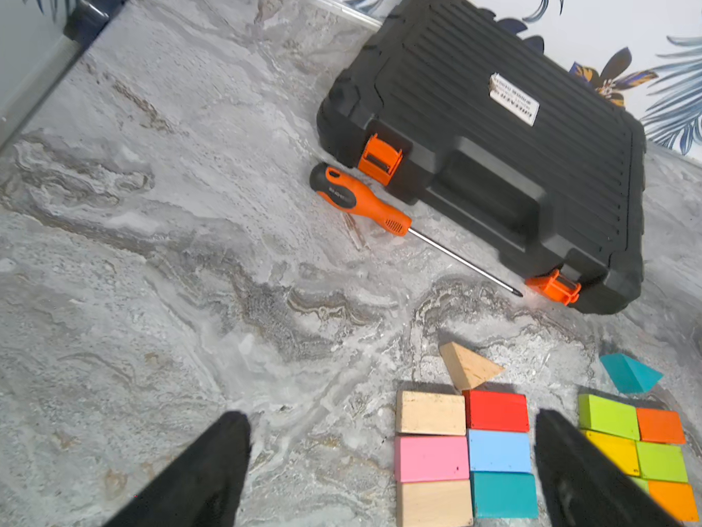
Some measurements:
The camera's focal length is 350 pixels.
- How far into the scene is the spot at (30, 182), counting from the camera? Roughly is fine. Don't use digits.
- twelve inches
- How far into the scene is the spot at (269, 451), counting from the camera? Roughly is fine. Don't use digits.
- eleven inches
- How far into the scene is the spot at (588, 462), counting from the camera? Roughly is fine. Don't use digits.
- three inches
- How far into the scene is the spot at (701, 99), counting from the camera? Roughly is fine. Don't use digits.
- nineteen inches
